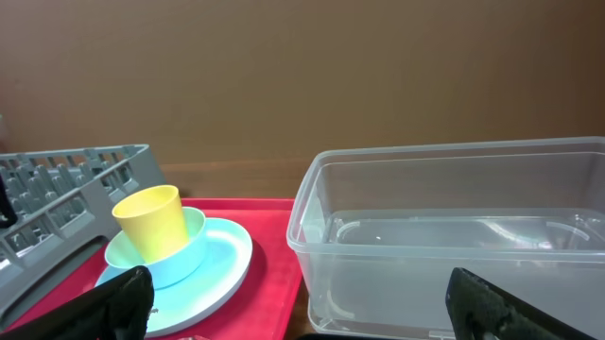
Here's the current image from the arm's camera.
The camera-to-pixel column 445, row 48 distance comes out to four hundred ninety-five millimetres.
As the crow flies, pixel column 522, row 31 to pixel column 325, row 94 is three hundred nineteen millimetres.
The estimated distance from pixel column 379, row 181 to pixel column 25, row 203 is six hundred forty-three millimetres.
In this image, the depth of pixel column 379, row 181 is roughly three hundred seventy-five millimetres.
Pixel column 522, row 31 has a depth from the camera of four hundred sixty-three millimetres.
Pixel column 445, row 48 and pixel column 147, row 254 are five hundred twenty-nine millimetres apart.
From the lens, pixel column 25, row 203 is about five hundred sixty-eight millimetres away.
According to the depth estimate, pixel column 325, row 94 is five hundred seventy-two millimetres from the camera.
